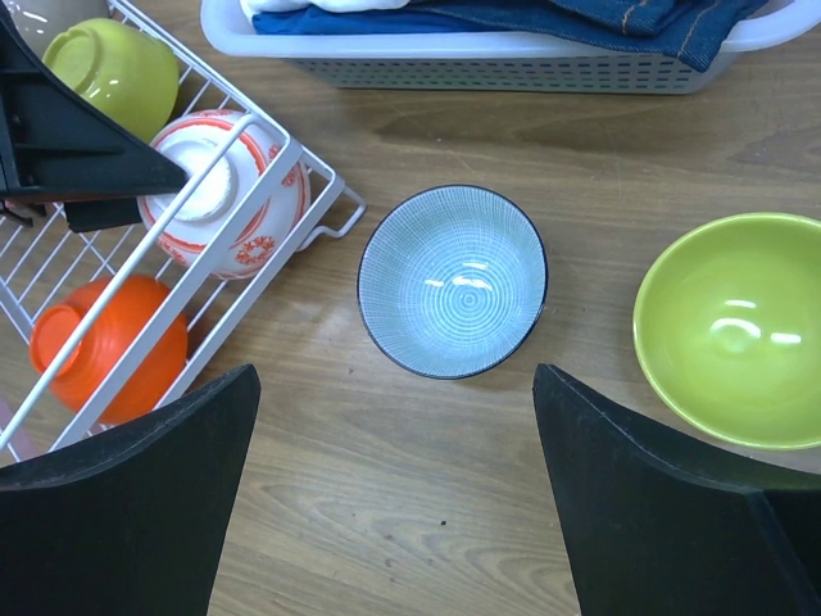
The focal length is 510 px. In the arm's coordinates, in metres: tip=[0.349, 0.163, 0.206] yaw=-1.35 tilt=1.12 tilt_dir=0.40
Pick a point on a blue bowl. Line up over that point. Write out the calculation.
Blue bowl: at (454, 263)
Spot straight below the gripper: (504, 401)
Error right in the image ≈ -0.023 m
Error up in the image ≈ 0.086 m
Image right, in the arm's axes = (cos(yaw), sin(yaw)) = (cos(-1.35), sin(-1.35)) = (0.219, -0.976)
Image up, in the arm's axes = (-sin(yaw), cos(yaw)) = (0.976, 0.219)
Move = error right × image right + error up × image up = -0.023 × (0.219, -0.976) + 0.086 × (0.976, 0.219) = (0.079, 0.041) m
New position = tip + move = (0.349, 0.163) + (0.079, 0.041) = (0.428, 0.204) m
Length of the move = √(0.079² + 0.041²) = 0.089 m
Lined up to begin with (within 0.02 m)? 0.089 ≥ 0.02, so no
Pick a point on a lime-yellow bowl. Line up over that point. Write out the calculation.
Lime-yellow bowl: at (727, 302)
Spot straight below the gripper: (504, 401)
Error right in the image ≈ 0.128 m
Error up in the image ≈ 0.048 m
Image right, in the arm's axes = (cos(yaw), sin(yaw)) = (cos(-1.35), sin(-1.35)) = (0.219, -0.976)
Image up, in the arm's axes = (-sin(yaw), cos(yaw)) = (0.976, 0.219)
Move = error right × image right + error up × image up = 0.128 × (0.219, -0.976) + 0.048 × (0.976, 0.219) = (0.075, -0.114) m
New position = tip + move = (0.349, 0.163) + (0.075, -0.114) = (0.424, 0.049) m
Length of the move = √(0.075² + (-0.114)²) = 0.136 m
Lined up to begin with (within 0.02 m)? 0.136 ≥ 0.02, so no
